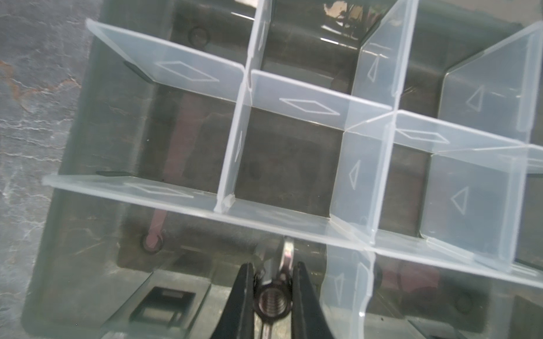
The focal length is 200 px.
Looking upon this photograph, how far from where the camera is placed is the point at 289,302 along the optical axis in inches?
2.86

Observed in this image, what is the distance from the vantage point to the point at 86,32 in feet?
0.456

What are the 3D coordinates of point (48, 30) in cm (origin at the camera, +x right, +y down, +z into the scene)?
(-15.8, -9.2, 13.7)

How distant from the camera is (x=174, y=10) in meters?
0.142

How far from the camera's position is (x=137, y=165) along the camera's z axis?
140 mm

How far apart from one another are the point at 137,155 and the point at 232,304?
0.124 meters

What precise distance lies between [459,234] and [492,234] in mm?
18

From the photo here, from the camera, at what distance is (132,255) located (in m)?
0.139

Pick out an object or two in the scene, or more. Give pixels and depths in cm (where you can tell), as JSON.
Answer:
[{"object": "divider", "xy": [276, 220]}, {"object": "box", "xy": [85, 140]}, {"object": "black nut", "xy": [271, 304], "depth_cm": 7.2}]

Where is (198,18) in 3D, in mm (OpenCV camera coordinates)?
(-53, -104, 142)

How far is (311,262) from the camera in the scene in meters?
0.141

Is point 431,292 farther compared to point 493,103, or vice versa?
point 431,292

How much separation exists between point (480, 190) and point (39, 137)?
0.947 ft

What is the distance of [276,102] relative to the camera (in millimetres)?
123

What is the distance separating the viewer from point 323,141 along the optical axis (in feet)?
0.486

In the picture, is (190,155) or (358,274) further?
(190,155)
